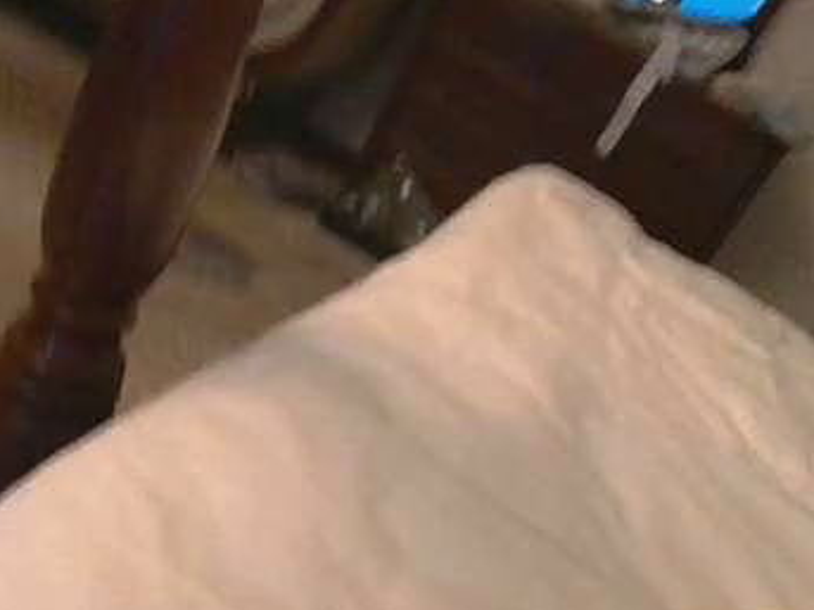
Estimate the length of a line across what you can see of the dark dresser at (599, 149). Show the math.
Real span ≈ 114.5 cm
Endpoints: (410, 63), (738, 212)
Span in pixels = √((738 − 410)² + (212 − 63)²) = 360 px
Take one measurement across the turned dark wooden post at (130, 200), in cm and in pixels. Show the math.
Real span ≈ 8.9 cm
Endpoints: (55, 174), (185, 220)
Span in pixels = √((185 − 55)² + (220 − 174)²) = 138 px
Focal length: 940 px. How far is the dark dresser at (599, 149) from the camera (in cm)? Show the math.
Distance from the camera = focal length × real span ÷ span in pixels = 940 × 114.5 ÷ 360 = 299.0 cm
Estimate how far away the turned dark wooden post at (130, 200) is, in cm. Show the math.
Distance from the camera = focal length × real span ÷ span in pixels = 940 × 8.9 ÷ 138 = 60.6 cm
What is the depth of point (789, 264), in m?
3.415
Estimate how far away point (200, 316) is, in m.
2.031
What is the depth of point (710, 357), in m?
1.093
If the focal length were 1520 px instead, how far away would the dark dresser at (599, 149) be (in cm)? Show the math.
Distance from the camera = focal length × real span ÷ span in pixels = 1520 × 114.5 ÷ 360 = 483.4 cm
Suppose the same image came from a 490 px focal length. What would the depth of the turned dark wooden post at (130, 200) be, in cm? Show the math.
Distance from the camera = focal length × real span ÷ span in pixels = 490 × 8.9 ÷ 138 = 31.6 cm
